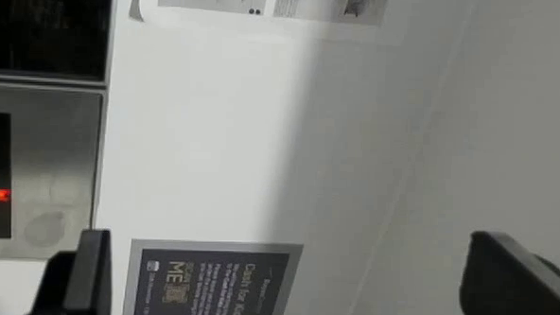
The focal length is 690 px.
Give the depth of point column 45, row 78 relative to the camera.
0.218 m
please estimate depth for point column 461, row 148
0.772 m
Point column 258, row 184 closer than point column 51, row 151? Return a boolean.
false
